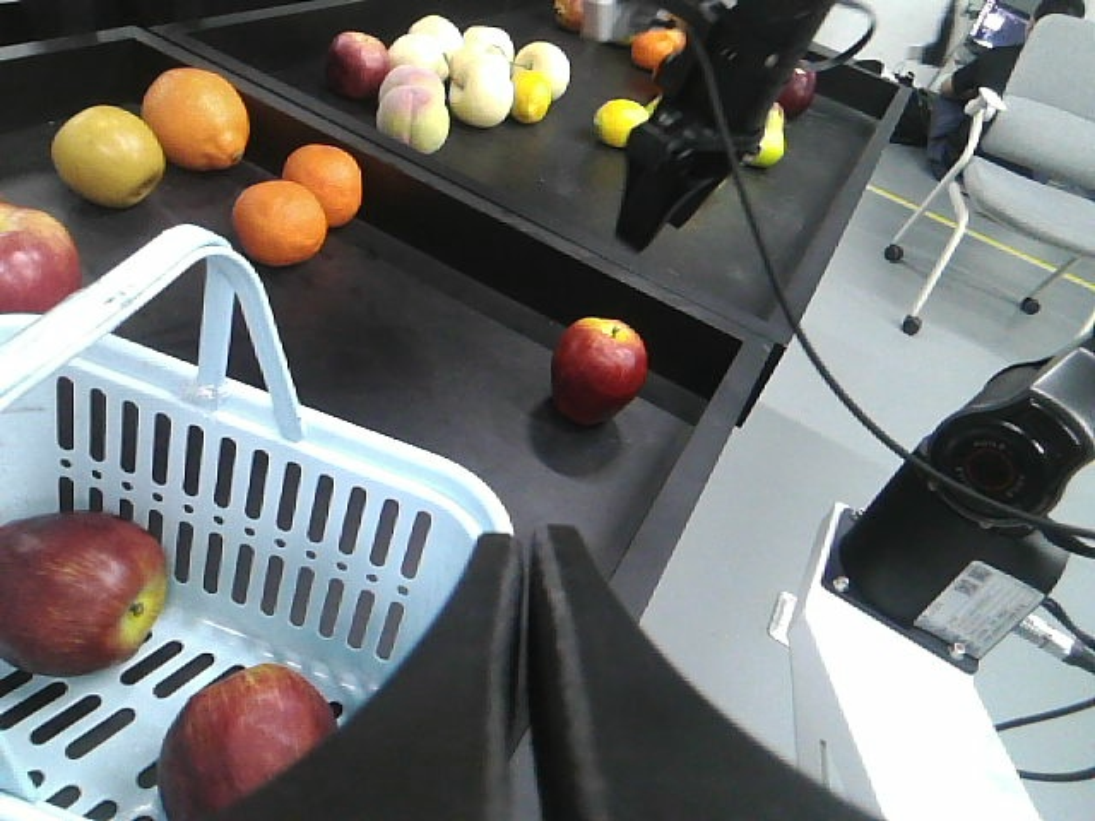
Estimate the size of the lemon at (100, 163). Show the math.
True span: about 8.0 cm
Edge pixels: (74, 190), (143, 121)
Span in pixels = sqrt((143 - 74)^2 + (190 - 121)^2) = 98 px
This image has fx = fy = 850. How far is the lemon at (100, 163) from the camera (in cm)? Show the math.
Distance = focal length * true span / span in pixels = 850 * 8.0 / 98 = 69.4 cm
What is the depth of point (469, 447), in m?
0.64
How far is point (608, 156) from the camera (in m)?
1.16
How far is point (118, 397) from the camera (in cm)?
41.2
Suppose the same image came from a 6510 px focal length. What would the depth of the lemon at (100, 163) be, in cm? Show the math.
Distance = focal length * true span / span in pixels = 6510 * 8.0 / 98 = 531.4 cm
